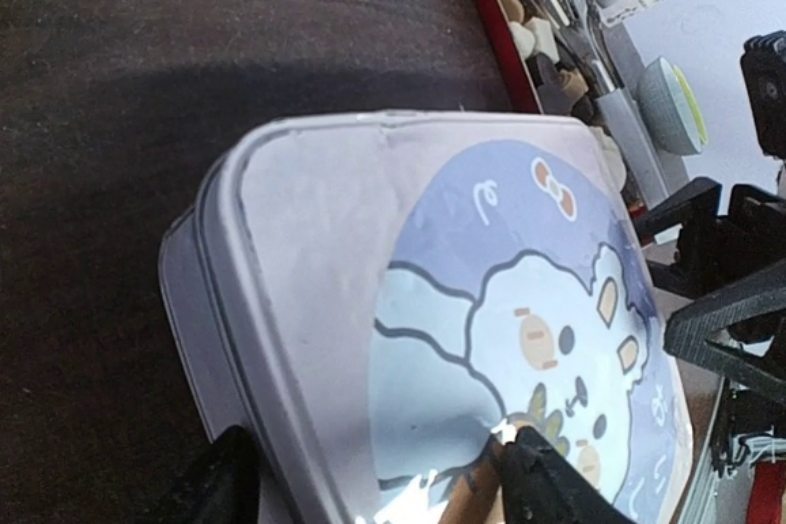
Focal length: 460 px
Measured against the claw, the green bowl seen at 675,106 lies right.
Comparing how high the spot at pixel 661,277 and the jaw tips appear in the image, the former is higher.
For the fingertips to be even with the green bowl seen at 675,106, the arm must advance 0.317 m.
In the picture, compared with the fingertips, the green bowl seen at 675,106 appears higher.
